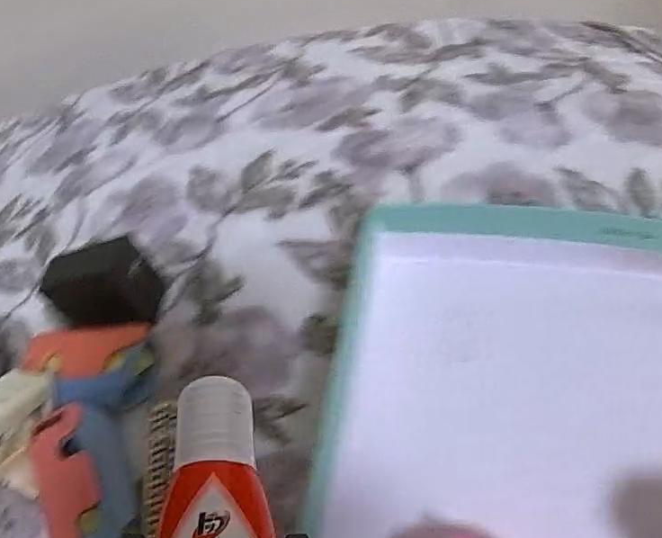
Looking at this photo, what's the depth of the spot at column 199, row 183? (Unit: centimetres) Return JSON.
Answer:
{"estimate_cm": 32.9}
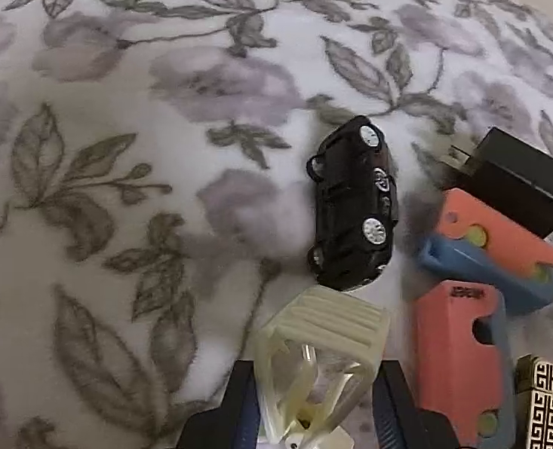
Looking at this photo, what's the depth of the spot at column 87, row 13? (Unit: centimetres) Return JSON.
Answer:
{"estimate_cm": 23.1}
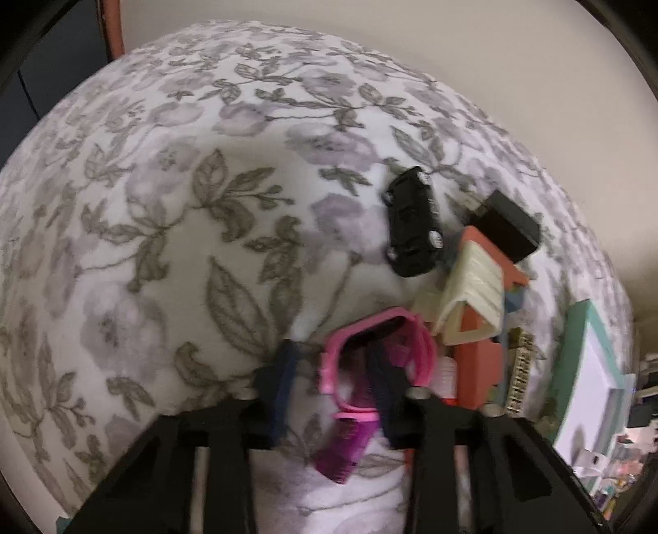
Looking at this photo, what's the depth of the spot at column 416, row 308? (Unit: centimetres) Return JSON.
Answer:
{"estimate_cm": 14.4}
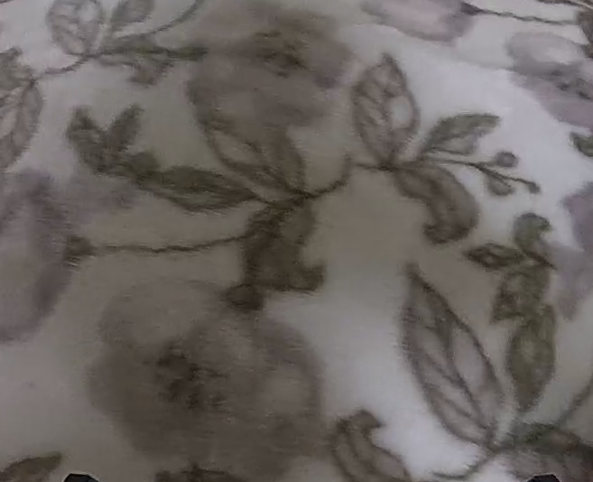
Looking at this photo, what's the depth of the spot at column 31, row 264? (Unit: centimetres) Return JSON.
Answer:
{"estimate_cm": 17.8}
